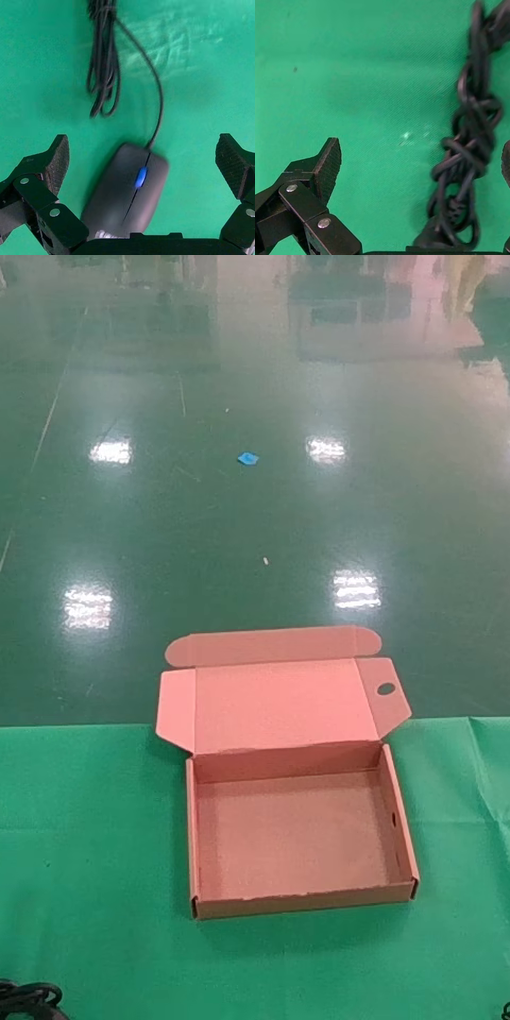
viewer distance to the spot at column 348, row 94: 22.3 cm.
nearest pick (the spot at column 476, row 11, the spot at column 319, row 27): The spot at column 476, row 11.
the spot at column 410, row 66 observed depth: 20.9 cm.
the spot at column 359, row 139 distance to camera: 22.6 cm.
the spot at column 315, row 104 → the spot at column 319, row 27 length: 6.6 cm.
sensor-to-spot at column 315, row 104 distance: 23.1 cm.
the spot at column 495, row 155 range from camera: 20.4 cm.
